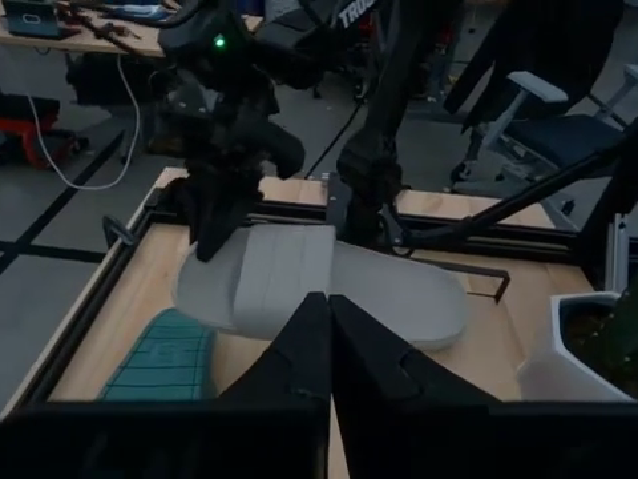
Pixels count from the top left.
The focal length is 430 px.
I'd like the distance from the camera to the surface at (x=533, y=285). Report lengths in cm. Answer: 69.7 cm.
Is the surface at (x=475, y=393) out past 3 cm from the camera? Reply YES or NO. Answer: YES.
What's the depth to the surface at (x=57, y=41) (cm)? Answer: 203.8 cm.
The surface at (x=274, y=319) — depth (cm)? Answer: 34.0 cm.
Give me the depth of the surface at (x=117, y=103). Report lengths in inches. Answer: 110.6 in.
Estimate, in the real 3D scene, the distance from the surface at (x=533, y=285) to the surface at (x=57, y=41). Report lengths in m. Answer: 2.363 m.
